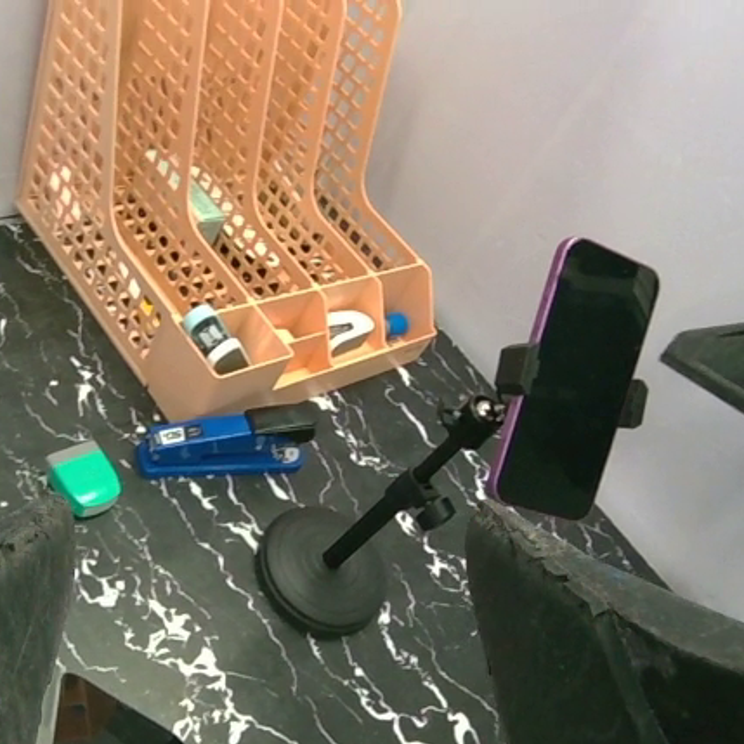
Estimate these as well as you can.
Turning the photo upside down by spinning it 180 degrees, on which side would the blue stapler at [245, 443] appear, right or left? right
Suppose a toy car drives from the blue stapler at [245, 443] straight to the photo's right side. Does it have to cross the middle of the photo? yes
